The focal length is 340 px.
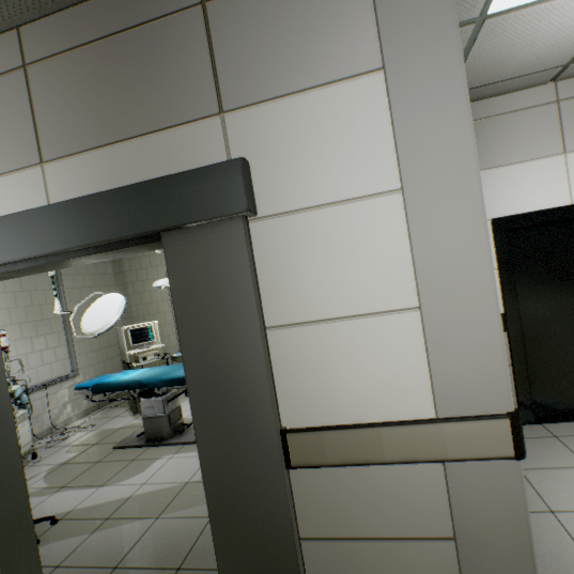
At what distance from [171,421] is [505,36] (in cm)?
518

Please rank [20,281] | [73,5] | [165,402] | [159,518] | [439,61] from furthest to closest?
[20,281] > [165,402] > [159,518] > [73,5] > [439,61]

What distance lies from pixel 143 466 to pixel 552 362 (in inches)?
179

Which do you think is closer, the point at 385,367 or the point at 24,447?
the point at 385,367

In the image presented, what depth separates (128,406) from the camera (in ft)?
21.1

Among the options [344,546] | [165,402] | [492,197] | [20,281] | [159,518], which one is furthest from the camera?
[20,281]

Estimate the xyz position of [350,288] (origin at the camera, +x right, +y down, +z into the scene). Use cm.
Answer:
(28, 0, 148)

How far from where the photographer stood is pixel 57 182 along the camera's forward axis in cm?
180

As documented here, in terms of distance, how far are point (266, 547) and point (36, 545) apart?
1702 millimetres

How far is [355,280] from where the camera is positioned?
148 cm

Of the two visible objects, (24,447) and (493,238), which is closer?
(493,238)

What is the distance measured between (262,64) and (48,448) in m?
5.82

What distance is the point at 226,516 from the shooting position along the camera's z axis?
5.20 feet

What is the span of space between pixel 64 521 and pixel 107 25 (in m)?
3.84

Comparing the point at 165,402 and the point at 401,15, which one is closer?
the point at 401,15

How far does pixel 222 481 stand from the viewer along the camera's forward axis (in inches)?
62.3

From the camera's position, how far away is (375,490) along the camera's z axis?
1.50 meters

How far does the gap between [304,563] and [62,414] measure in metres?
5.85

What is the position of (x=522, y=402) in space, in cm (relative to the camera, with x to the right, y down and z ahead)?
(239, 117, 338)

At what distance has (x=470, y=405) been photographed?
137 cm

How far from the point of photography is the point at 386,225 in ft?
4.71

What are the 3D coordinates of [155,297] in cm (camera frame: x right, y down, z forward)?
(-278, 23, 736)

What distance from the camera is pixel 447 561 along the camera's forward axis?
144 centimetres
